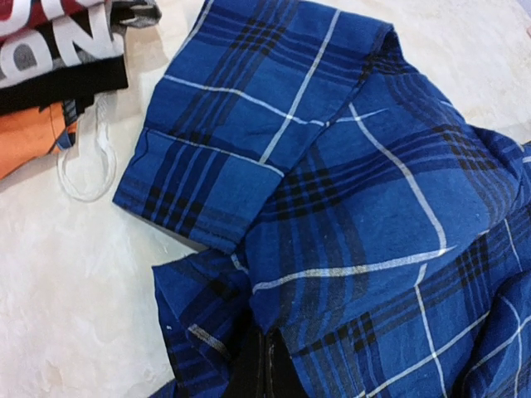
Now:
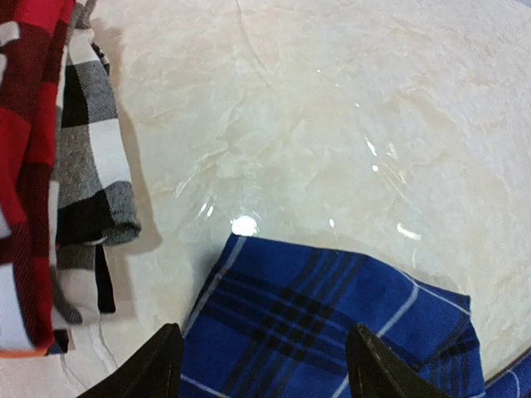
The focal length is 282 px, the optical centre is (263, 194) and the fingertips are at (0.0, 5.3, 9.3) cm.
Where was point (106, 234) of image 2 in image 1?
[137, 16]
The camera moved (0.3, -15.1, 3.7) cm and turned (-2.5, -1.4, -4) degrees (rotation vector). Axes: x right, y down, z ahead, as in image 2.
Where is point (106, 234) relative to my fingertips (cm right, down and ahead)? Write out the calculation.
Same point in image 1: (137, 16)
Lens distortion: too large to triangulate
Depth ≈ 11.1 cm
Right of the camera ≈ -6.9 cm
Down from the camera ≈ 1.7 cm
From the fingertips = (right, down, depth) − fingertips = (-6.9, 1.7, 11.1) − (0.0, 5.3, 9.3) = (-6.9, -3.6, 1.8) cm
Would closing now pinch that exact spot? no
